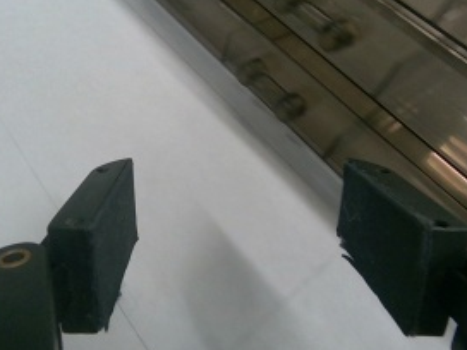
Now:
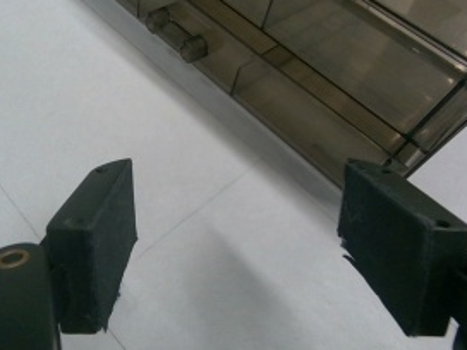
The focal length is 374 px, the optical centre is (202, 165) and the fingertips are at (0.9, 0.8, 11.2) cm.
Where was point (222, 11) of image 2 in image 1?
[326, 71]
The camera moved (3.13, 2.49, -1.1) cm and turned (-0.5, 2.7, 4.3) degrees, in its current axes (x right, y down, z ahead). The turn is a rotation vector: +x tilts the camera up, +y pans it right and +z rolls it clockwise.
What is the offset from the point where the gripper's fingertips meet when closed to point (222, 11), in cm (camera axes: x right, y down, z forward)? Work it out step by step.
In image 1: (326, 71)
Lens distortion: small
Corrected for the turn = (326, 71) rotated by (0.5, -2.7, -4.3) degrees = (300, 61)
Shift in x = 300 - 222 = 78 px
Pixels from centre = 300 - 202 = 98 px
Depth = (focal length · move right - pixels from centre · move ahead) / shift = (374 · 3.13 - 98 · (-1.1)) / 78 = (1170.62 - (-107.8)) / 78 = 1278.42 / 78 = 16.4 cm
Right of the camera = (x - centre x) · depth / focal length = (222 - 202) · 16.4 / 374 = 0.9 cm
Down from the camera = (y - centre y) · depth / focal length = (11 - 165) · 16.4 / 374 = -6.8 cm
Offset = (right, down, depth) - fingertips = (0.9, -6.8, 16.4) - (0.9, 0.8, 11.2) = (0.0, -7.6, 5.2) cm
Between the fingers? no
